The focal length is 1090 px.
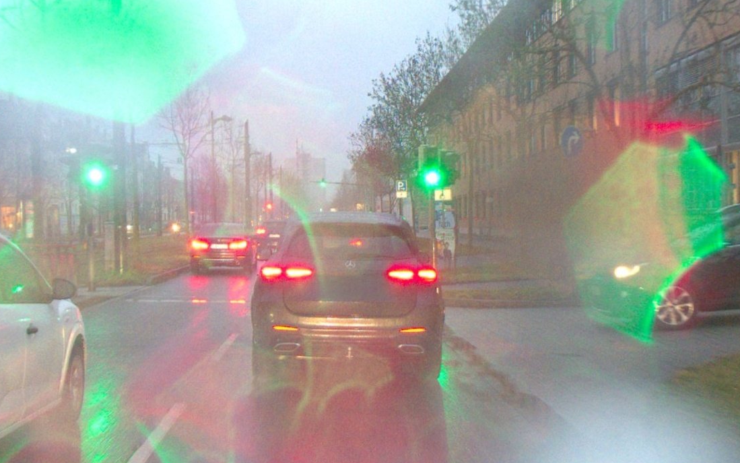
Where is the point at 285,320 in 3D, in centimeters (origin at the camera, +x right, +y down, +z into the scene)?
(-75, 75, 962)

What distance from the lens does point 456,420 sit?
31.5 feet

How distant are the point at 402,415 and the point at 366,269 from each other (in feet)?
4.14

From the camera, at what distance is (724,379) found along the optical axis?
29.1 ft

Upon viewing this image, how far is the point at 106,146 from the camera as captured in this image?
80.1 ft

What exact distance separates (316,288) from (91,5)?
15496 mm

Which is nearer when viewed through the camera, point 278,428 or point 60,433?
point 60,433

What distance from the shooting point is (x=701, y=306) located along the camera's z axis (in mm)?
13978

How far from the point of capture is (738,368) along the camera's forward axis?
9.53 meters

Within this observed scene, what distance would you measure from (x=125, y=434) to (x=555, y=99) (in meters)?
13.2

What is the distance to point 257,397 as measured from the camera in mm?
9559

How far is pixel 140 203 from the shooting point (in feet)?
109

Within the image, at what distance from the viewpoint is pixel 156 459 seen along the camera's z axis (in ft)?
23.3

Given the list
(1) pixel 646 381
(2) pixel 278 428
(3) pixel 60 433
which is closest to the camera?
(3) pixel 60 433

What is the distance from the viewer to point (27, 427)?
677 centimetres

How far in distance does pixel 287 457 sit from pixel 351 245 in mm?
1857

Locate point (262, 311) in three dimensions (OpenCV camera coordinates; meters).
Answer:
(-0.95, 0.68, 9.60)

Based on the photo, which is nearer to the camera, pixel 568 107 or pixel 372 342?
pixel 372 342

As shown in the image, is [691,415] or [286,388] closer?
[691,415]

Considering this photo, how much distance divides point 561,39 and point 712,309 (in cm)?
700

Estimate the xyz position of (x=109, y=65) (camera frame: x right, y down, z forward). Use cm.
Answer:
(-795, -481, 3292)

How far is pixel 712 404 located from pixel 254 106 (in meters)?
4.46

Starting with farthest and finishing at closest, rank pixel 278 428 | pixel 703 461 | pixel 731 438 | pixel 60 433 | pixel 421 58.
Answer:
pixel 421 58 → pixel 278 428 → pixel 60 433 → pixel 731 438 → pixel 703 461
